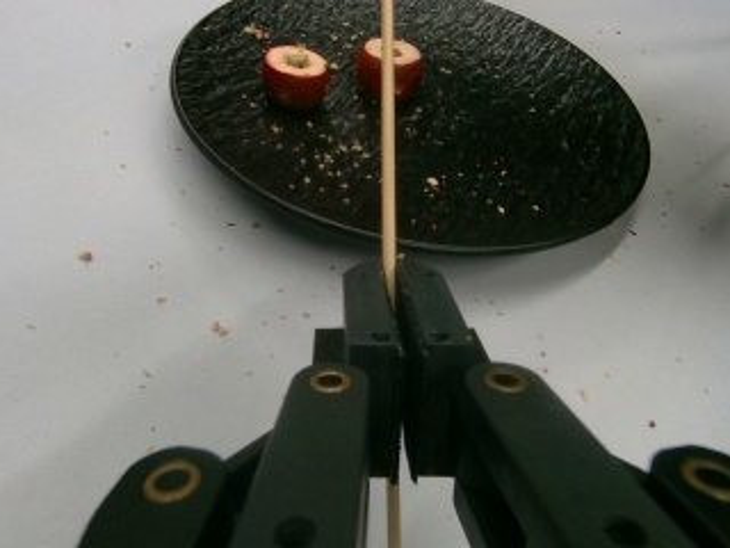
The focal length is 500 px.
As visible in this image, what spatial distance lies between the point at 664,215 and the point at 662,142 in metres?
0.06

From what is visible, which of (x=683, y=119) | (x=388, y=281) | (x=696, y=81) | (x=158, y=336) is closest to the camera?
(x=388, y=281)

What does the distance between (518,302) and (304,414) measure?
131 mm

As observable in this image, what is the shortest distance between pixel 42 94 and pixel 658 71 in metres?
0.34

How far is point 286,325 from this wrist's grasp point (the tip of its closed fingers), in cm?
5.3

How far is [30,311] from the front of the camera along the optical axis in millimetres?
146

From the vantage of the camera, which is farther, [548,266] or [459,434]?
[548,266]

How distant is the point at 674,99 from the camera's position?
29.5cm

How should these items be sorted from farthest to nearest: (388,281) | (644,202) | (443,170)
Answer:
(644,202) → (443,170) → (388,281)

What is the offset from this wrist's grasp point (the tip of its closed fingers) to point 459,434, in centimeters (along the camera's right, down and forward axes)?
(1.1, 1.7, -3.8)

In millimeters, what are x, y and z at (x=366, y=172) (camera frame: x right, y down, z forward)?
(0, -40, 195)

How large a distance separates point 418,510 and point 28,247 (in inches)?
5.86

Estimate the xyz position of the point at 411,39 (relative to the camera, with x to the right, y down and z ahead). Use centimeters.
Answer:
(2.5, -12.8, 27.1)

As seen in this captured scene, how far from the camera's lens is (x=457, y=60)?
0.27m

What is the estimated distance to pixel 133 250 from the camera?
6.59 inches

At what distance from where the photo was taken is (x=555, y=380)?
16.1cm

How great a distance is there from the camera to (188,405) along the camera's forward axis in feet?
0.45

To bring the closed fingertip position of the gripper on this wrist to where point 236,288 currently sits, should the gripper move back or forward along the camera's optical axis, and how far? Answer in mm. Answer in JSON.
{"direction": "forward", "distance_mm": 50}

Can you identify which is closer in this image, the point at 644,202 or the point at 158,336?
the point at 158,336

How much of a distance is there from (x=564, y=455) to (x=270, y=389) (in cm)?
10.1

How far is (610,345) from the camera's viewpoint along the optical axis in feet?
0.57

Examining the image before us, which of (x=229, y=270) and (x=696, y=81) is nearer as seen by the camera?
(x=229, y=270)

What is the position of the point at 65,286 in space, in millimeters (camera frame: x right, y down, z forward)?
(-97, 4, 154)

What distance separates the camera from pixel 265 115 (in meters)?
0.21

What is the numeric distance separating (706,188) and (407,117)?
0.15 m

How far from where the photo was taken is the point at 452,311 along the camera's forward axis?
86 mm

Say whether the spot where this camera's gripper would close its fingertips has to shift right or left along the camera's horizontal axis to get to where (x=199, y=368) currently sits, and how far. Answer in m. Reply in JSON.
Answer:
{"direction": "left", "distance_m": 0.052}
